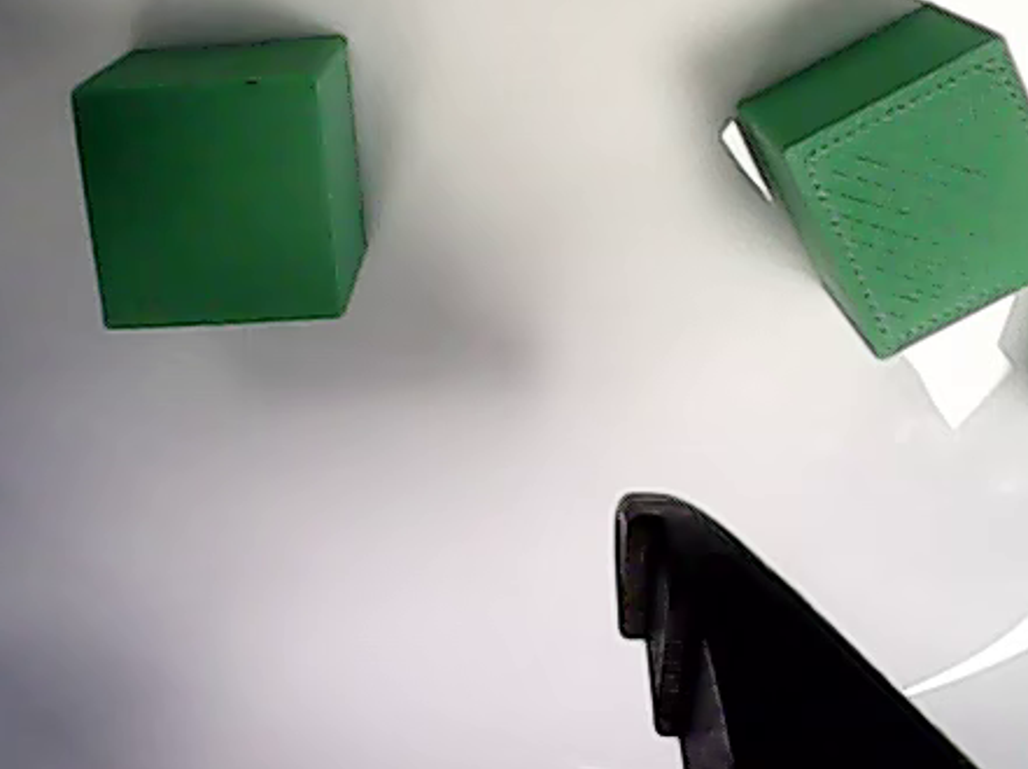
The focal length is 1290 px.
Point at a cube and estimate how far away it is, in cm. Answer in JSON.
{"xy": [217, 150], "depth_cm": 10.4}
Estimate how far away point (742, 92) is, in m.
0.120
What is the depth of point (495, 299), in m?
0.124
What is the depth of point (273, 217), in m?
0.105
